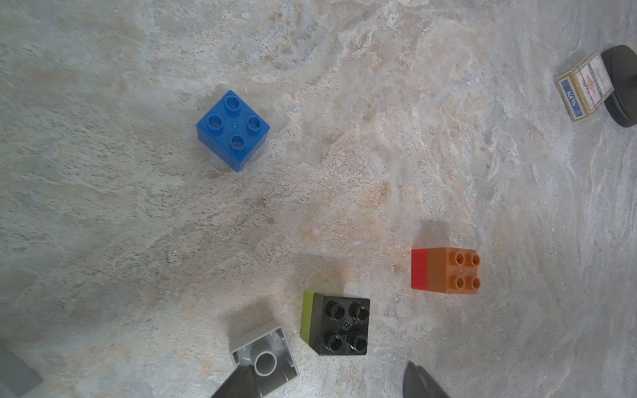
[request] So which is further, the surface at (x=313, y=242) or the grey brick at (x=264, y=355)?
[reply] the surface at (x=313, y=242)
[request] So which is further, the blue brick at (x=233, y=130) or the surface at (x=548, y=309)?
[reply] the surface at (x=548, y=309)
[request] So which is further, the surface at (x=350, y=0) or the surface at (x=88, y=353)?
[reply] the surface at (x=350, y=0)
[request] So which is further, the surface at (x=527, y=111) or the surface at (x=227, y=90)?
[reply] the surface at (x=527, y=111)
